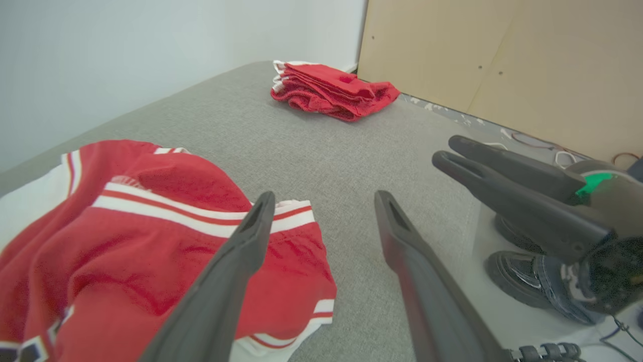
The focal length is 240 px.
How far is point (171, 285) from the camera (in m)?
0.11
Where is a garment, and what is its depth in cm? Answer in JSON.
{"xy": [318, 88], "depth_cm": 34.8}
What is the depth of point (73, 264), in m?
0.10
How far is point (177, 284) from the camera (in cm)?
11.1
